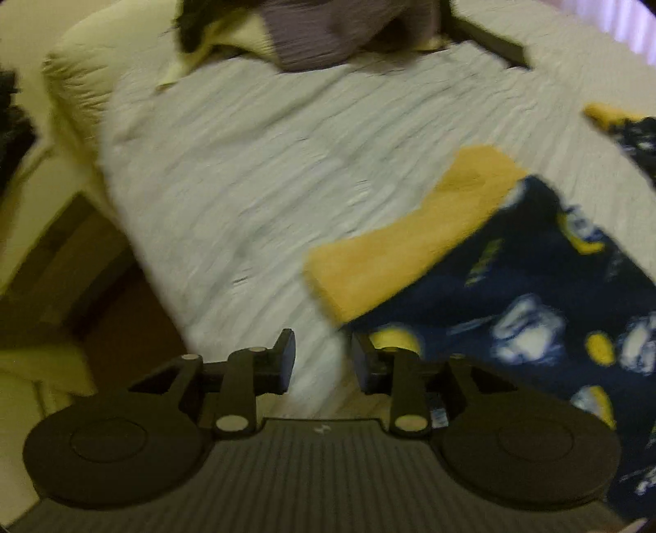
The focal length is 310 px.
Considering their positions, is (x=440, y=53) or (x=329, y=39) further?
(x=440, y=53)

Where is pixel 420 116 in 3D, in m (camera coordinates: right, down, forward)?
(0.103, -0.157, 0.286)

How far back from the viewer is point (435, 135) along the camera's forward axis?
0.270 meters

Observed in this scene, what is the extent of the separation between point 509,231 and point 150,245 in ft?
0.958

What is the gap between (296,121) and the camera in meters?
0.286

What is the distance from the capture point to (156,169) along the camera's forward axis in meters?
0.289

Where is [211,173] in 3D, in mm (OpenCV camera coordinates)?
(-106, -85, 266)

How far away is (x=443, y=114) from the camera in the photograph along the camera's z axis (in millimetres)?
286

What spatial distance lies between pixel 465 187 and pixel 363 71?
0.228 metres

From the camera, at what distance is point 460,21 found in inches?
15.04

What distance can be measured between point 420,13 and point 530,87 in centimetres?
19.9

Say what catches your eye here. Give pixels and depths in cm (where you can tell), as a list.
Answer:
- bedspread (245, 184): 25.7 cm
- navy pyjamas (533, 295)

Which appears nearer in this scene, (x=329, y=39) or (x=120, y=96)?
(x=329, y=39)

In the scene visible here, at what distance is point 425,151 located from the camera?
0.262m

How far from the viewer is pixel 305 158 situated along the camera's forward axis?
0.269 meters

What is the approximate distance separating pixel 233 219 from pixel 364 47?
29.2 cm

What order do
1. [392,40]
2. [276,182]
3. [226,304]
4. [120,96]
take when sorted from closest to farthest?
[226,304] < [276,182] < [392,40] < [120,96]

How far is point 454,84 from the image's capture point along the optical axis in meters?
0.318
